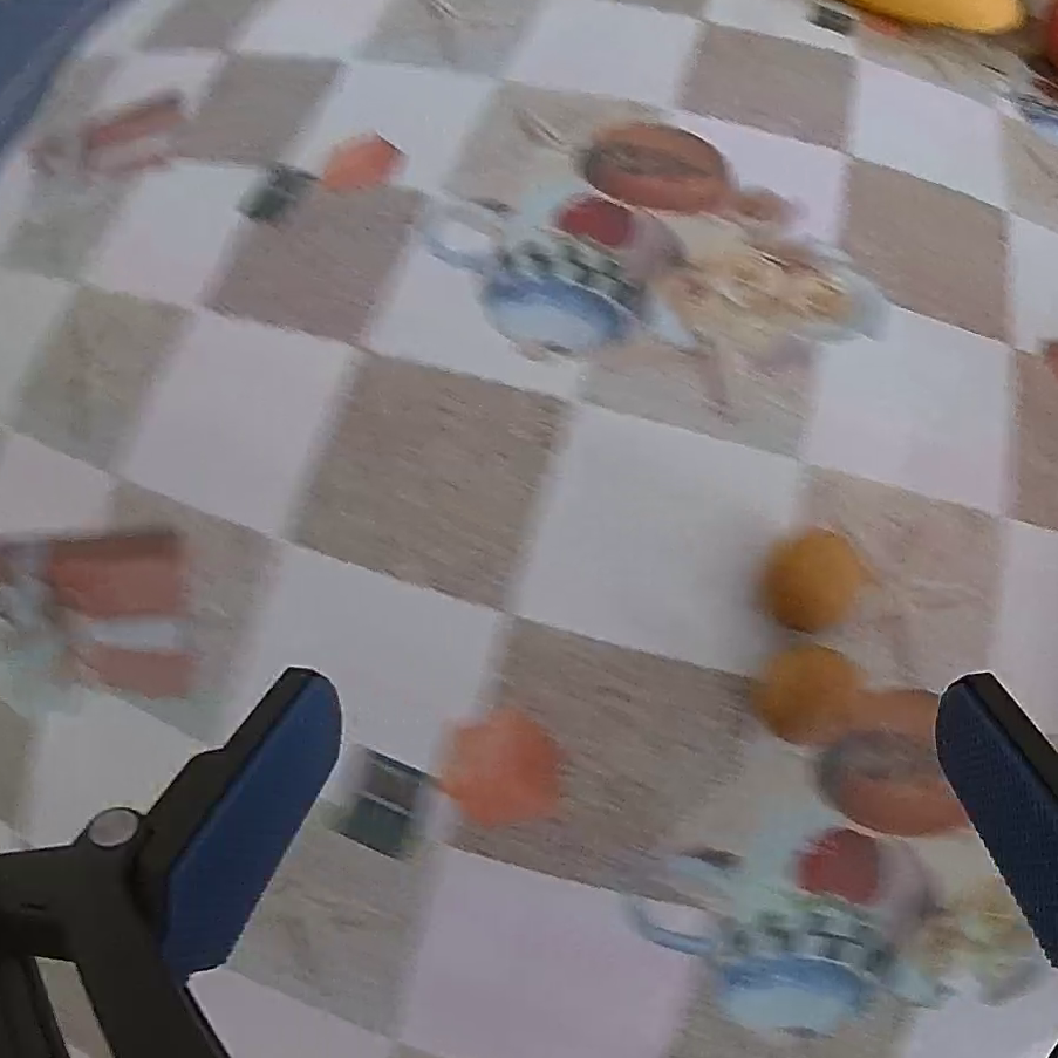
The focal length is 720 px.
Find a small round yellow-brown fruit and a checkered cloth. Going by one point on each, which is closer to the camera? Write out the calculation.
Small round yellow-brown fruit: pixel (811, 581), depth ≈ 16.4 cm
Checkered cloth: pixel (421, 513), depth ≈ 18.5 cm
Depths: 16.4 < 18.5
Answer: small round yellow-brown fruit
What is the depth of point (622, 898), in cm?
15.3
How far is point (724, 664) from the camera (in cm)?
17.6
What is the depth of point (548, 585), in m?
0.18
